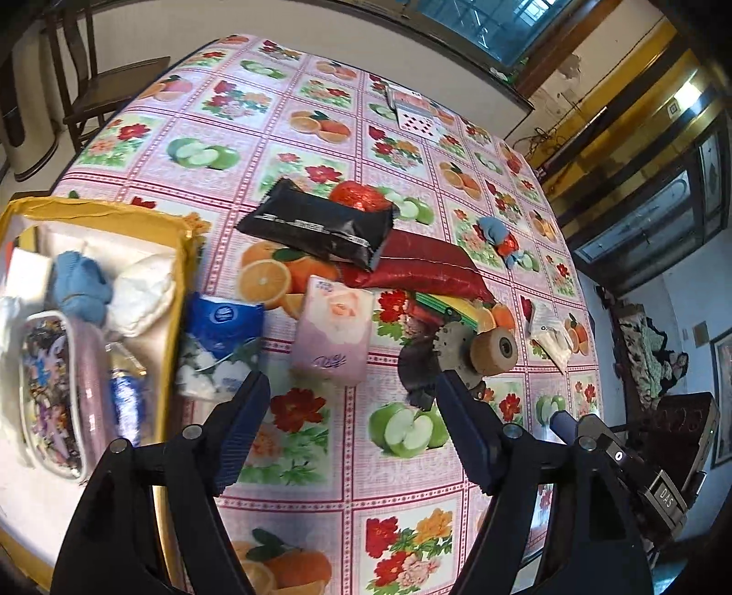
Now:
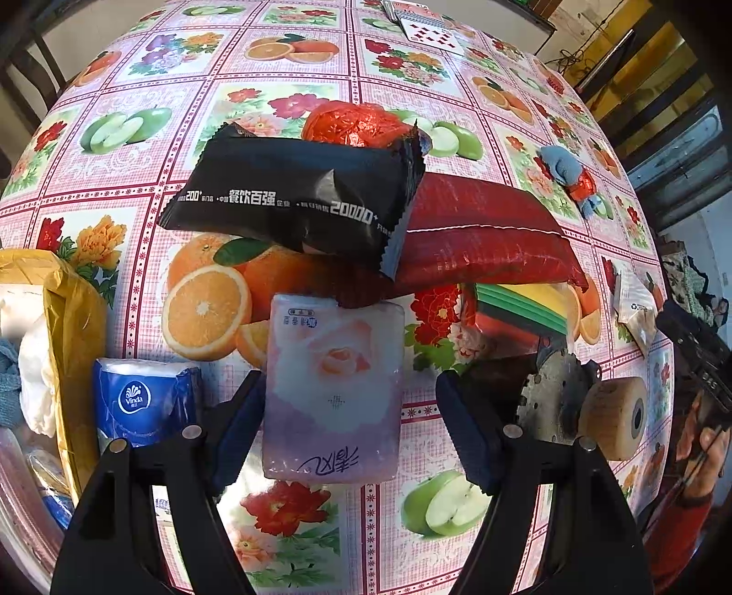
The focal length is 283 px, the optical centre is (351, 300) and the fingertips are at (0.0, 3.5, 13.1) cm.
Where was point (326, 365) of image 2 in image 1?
[334, 310]
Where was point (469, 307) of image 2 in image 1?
[411, 304]
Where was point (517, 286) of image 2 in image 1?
[443, 297]
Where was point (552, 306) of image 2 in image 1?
[468, 314]
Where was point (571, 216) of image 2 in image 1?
[496, 266]
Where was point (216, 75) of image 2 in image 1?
[269, 136]
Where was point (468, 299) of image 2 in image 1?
[411, 300]
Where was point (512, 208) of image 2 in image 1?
[443, 253]
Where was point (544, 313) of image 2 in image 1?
[462, 316]
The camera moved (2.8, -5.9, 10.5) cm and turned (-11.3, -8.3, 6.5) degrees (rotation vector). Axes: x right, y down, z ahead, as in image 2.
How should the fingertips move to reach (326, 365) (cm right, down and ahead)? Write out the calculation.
In image 1: (334, 310)
Lens distortion: small
With the camera's turn undone = (334, 310) rotated by (11.3, 8.3, -6.5) degrees = (373, 253)
Parallax in y = 253 - 365 = -112 px
Pixels from centre = 253 - 300 = -47 px
Depth = (focal length * move down - pixels from centre * move ahead) / parallax = (283 * (-5.9) - (-47) * 10.5) / (-112) = (-1669.7 - (-493.5)) / (-112) = -1176.2 / (-112) = 10.5 cm
Right of the camera = (x - centre x) * depth / focal length = (326 - 351) * 10.5 / 283 = -0.9 cm
Down from the camera = (y - centre y) * depth / focal length = (365 - 300) * 10.5 / 283 = 2.4 cm
Offset = (right, down, depth) - fingertips = (-0.9, 2.4, 10.5) - (0.0, 3.5, 13.1) = (-0.9, -1.1, -2.6) cm
Between the fingers? maybe
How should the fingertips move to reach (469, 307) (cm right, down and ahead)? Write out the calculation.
In image 1: (411, 304)
Lens distortion: small
With the camera's turn undone = (411, 304) rotated by (11.3, 8.3, -6.5) degrees = (454, 237)
Parallax in y = 237 - 307 = -70 px
Pixels from centre = 237 - 300 = -63 px
Depth = (focal length * move down - pixels from centre * move ahead) / parallax = (283 * (-5.9) - (-63) * 10.5) / (-70) = (-1669.7 - (-661.5)) / (-70) = -1008.2 / (-70) = 14.4 cm
Right of the camera ≈ 6.4 cm
Down from the camera ≈ 0.4 cm
Offset = (right, down, depth) - fingertips = (6.4, 0.4, 14.4) - (0.0, 3.5, 13.1) = (6.4, -3.1, 1.3) cm
Between the fingers? no
